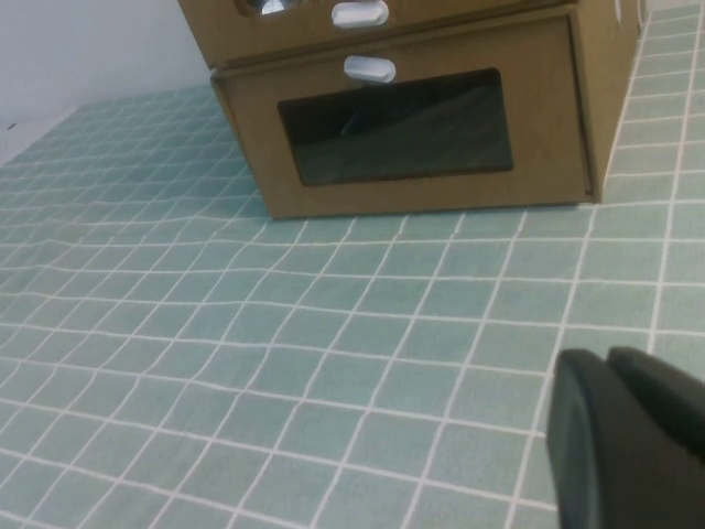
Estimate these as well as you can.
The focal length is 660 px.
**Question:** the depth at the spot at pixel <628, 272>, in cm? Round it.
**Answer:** 39cm

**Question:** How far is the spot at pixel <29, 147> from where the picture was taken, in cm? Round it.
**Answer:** 100cm

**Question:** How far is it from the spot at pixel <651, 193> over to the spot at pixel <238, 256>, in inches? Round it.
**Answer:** 12in

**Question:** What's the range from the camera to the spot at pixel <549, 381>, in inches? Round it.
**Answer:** 13in

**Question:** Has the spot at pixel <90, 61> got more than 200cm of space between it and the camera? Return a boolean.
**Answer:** false

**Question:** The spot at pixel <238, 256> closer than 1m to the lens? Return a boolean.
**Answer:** true

